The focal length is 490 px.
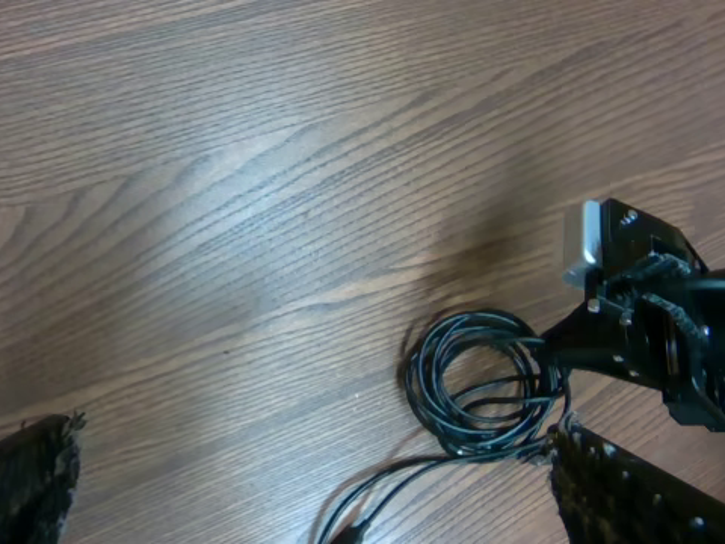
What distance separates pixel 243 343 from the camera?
0.346m

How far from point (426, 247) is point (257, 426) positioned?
0.188 m

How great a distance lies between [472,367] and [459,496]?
0.107m

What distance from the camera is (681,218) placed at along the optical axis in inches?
18.97

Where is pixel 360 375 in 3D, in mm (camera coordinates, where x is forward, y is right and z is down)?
(378, -2, 79)

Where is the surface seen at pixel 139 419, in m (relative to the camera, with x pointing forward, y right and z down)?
(0.324, -0.153, 0.101)

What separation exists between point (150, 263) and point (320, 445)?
0.599 ft

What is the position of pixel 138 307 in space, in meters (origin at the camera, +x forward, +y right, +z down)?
(0.321, -0.152, 0.024)

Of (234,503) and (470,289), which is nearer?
(234,503)

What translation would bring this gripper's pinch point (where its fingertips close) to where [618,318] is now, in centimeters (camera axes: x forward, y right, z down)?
(19.8, 15.5, -0.7)

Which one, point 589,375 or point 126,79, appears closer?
point 126,79

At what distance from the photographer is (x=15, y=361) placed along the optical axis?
0.296 meters

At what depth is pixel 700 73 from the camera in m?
0.483

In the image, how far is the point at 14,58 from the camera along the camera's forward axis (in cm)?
29.1

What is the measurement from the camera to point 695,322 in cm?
26.5

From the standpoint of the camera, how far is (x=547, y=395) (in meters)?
0.407

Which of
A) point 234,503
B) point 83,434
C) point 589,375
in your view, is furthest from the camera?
point 589,375

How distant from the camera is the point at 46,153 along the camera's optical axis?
299 mm

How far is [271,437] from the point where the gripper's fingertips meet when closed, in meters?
0.281

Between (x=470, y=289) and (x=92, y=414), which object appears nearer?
(x=92, y=414)

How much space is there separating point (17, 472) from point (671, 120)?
1.808ft

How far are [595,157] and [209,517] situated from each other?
1.411 feet

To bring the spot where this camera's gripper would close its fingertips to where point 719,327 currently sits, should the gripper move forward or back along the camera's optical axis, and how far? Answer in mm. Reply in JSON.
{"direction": "forward", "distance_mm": 170}

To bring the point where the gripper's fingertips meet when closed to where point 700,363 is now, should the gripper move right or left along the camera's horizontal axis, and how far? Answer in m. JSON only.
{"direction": "right", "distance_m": 0.183}

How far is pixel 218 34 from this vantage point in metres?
0.333

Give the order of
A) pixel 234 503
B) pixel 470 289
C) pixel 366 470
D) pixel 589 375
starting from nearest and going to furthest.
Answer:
pixel 234 503 → pixel 366 470 → pixel 470 289 → pixel 589 375

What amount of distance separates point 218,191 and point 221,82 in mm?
76
